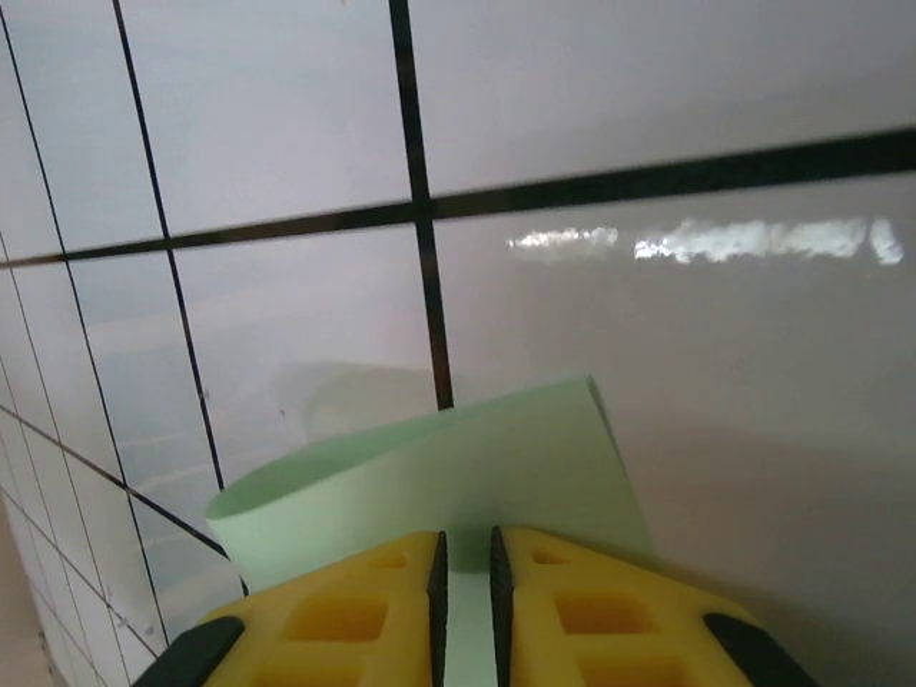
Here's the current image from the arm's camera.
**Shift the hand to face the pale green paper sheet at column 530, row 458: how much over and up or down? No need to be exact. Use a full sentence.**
The in-plane displacement between the gripper axis and the pale green paper sheet at column 530, row 458 amounts to 1 cm right and 2 cm up.

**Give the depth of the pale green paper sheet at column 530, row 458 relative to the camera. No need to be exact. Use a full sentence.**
The camera sees the pale green paper sheet at column 530, row 458 at a depth of 8 cm.

